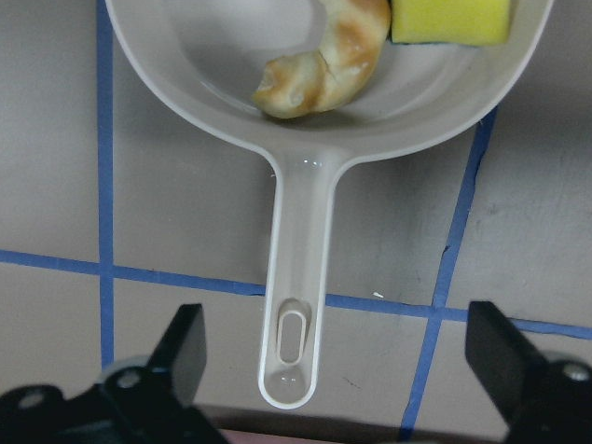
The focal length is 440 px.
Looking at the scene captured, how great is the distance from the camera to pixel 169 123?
28.0 centimetres

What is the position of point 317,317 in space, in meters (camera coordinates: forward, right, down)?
(0.236, 0.012, 0.052)

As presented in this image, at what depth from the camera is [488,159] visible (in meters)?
0.28

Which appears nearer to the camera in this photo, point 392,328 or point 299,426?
point 392,328

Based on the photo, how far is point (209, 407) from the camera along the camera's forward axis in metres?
0.35

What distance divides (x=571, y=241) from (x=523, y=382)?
0.23 metres

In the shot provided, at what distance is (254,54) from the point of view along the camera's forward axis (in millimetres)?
261

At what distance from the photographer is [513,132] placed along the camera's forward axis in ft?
0.90

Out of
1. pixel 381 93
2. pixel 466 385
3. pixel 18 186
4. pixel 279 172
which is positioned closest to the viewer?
pixel 279 172

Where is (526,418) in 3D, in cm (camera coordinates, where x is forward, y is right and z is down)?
(9.1, 4.9, 4.1)

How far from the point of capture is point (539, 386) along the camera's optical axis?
100 mm

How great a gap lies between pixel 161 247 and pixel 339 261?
0.409ft

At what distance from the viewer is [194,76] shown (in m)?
0.26

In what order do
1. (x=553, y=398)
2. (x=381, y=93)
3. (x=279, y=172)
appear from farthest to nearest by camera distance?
(x=381, y=93) > (x=279, y=172) > (x=553, y=398)

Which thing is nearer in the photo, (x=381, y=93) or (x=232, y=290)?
(x=381, y=93)

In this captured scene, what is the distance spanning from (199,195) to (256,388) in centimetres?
15.8

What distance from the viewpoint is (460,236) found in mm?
296

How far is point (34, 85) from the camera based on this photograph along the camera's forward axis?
27.6 cm

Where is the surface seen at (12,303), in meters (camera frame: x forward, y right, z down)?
(0.325, -0.210, 0.060)

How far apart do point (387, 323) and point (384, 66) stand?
0.581 feet

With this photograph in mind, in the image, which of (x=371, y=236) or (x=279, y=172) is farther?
(x=371, y=236)

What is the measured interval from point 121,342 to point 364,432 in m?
0.20

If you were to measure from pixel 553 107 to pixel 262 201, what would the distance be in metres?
0.19
